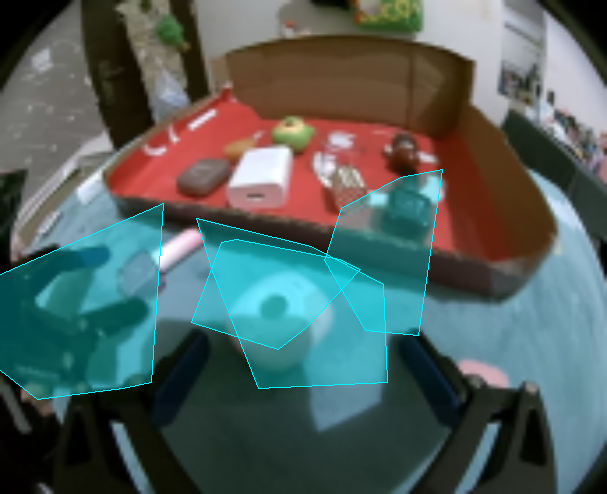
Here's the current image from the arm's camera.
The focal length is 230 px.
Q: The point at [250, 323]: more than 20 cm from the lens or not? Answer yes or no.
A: No
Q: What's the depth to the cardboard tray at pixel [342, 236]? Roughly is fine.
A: About 11 cm
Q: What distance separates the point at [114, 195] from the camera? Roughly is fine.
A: About 16 cm
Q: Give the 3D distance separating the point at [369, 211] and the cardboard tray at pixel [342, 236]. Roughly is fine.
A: About 7 cm
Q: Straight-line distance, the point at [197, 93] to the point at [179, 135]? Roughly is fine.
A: About 135 cm
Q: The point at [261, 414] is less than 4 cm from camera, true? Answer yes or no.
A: No
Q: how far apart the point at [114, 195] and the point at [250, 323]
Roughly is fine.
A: About 20 cm
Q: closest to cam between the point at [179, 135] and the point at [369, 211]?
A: The point at [369, 211]
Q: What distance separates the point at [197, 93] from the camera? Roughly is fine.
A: About 108 cm
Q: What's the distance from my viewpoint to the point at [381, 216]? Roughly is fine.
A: About 15 cm
